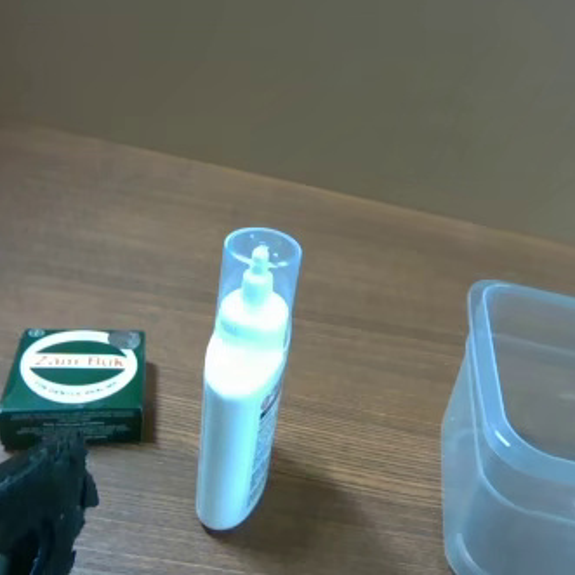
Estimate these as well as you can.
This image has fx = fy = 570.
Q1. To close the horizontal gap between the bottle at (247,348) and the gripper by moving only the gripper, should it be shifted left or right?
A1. Left

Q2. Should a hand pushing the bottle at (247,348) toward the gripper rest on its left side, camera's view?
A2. Yes

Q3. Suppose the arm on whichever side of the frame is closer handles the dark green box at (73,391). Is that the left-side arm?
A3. Yes

